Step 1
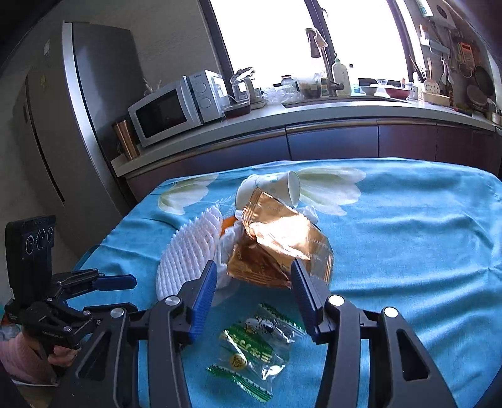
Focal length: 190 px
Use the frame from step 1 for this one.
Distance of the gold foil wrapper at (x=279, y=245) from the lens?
Approximately 15.8 cm.
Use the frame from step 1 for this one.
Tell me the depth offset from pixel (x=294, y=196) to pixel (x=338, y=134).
28.7 cm more distance.
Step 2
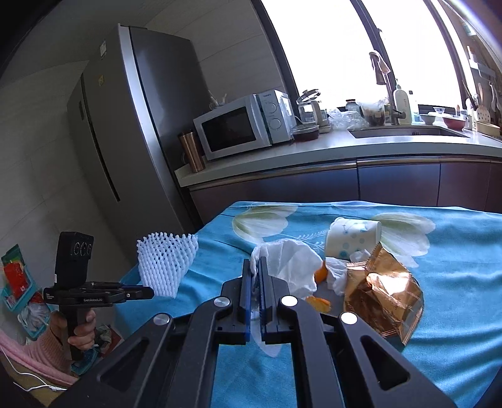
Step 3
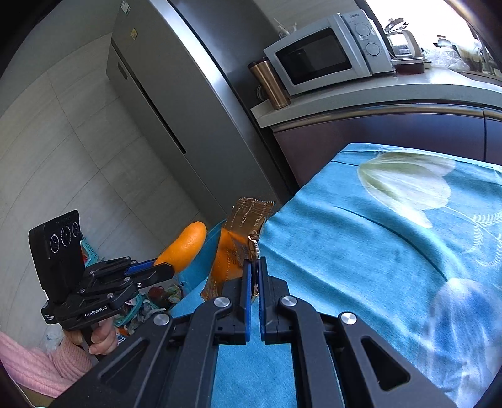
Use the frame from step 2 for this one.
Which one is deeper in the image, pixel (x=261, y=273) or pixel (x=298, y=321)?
The more distant is pixel (x=261, y=273).
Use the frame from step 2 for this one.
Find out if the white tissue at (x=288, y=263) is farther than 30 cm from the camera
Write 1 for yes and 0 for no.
0
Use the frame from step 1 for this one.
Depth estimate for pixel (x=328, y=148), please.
Its depth is about 58.7 cm.
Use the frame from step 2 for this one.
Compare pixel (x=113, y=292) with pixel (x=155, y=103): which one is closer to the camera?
Looks like pixel (x=113, y=292).
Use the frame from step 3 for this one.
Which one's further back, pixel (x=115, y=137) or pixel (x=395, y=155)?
Pixel (x=115, y=137) is deeper.
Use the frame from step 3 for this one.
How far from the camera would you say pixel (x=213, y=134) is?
Roughly 72.6 cm from the viewpoint.
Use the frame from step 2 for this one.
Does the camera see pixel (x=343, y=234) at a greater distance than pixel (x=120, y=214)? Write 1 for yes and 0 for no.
0
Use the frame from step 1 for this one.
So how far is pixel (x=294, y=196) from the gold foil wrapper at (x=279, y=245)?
Approximately 12.6 cm.
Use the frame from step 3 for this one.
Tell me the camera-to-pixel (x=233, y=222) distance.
Approximately 14.9 cm.
